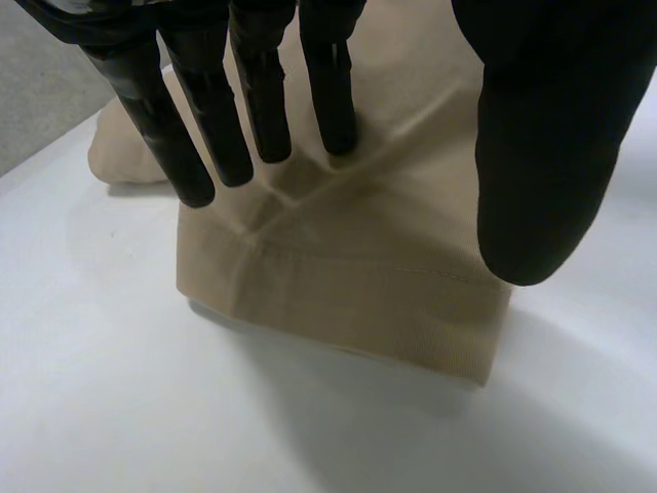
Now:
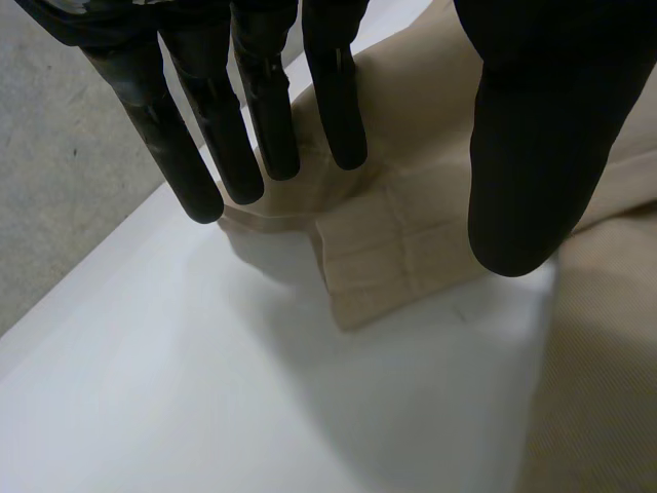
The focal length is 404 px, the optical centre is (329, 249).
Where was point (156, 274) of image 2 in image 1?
[6, 215]
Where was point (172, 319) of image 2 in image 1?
[2, 242]
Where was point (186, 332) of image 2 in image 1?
[6, 248]
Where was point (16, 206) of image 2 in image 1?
out of view
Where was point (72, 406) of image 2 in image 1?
out of view
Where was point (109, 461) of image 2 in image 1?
out of view
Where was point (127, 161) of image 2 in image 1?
[10, 126]
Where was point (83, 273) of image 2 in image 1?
out of view
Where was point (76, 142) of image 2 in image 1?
out of view
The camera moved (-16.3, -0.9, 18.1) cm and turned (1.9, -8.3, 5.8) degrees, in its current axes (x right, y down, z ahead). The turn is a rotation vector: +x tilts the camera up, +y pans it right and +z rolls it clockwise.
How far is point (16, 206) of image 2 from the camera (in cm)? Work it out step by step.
In image 1: out of view, so can't triangulate
Depth by eye ≈ 48.8 cm
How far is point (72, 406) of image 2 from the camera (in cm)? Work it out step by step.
In image 1: out of view, so can't triangulate
Depth by eye ≈ 26.1 cm
